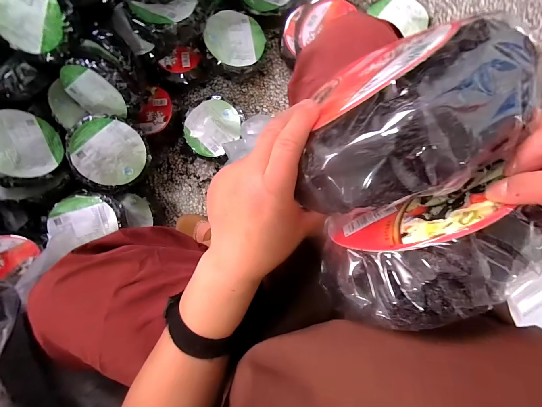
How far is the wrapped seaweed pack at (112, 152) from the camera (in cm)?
64.9
